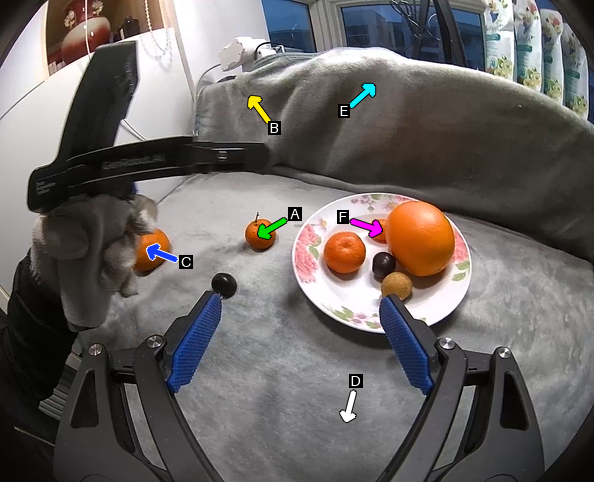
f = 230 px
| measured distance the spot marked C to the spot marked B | 29 cm |
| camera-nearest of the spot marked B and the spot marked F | the spot marked F |
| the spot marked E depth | 23 cm |
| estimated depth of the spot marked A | 26 cm |
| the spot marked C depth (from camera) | 26 cm |
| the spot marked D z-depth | 12 cm |
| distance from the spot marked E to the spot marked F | 18 cm |
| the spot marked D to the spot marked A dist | 21 cm |
